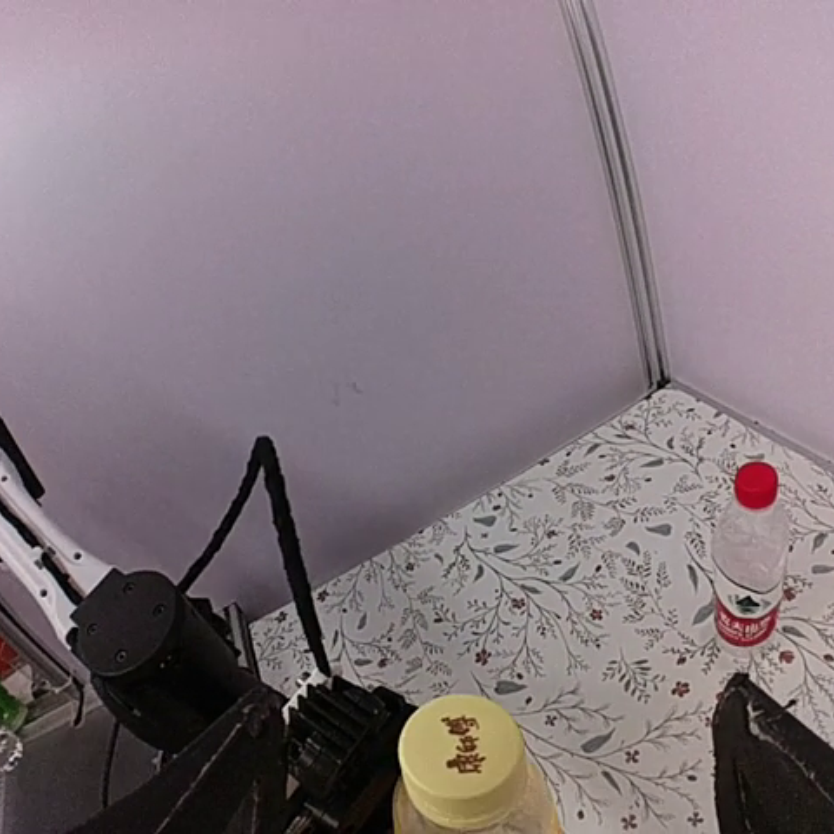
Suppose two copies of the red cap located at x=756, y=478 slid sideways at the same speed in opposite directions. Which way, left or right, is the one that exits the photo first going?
right

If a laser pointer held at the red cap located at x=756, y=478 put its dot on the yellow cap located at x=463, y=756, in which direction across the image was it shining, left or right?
left

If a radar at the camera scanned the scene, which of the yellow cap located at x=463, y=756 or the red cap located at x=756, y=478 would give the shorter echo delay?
the yellow cap

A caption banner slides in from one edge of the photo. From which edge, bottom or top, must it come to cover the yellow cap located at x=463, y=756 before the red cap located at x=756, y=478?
bottom

